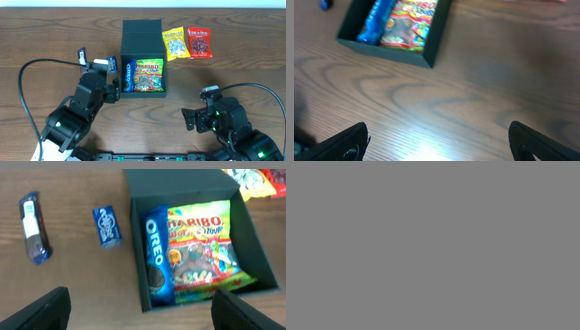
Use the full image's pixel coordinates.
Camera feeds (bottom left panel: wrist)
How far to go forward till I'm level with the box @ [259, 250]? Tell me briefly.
Approx. 0.198 metres.
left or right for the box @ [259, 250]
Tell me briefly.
Right, I think.
